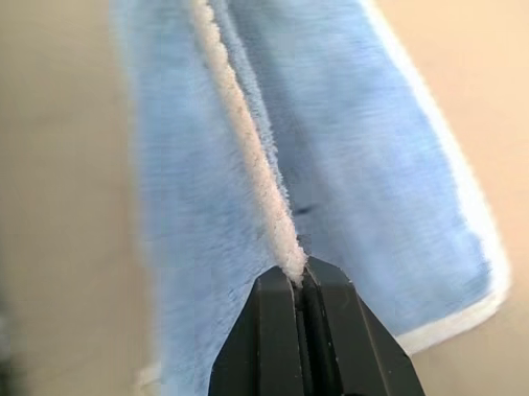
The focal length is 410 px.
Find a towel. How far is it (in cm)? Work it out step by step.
Location: (376, 188)
Edge pixels: (140, 230), (478, 191)
Apparent size = sqrt((478 - 140)^2 + (230 - 191)^2) = 340 px
Real size ≈ 15.0 cm
Distance from the camera = focal length * real size / apparent size = 410 * 15.0 / 340 = 18.1 cm
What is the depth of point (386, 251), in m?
0.169
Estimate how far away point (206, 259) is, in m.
0.144
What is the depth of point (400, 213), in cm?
17.6
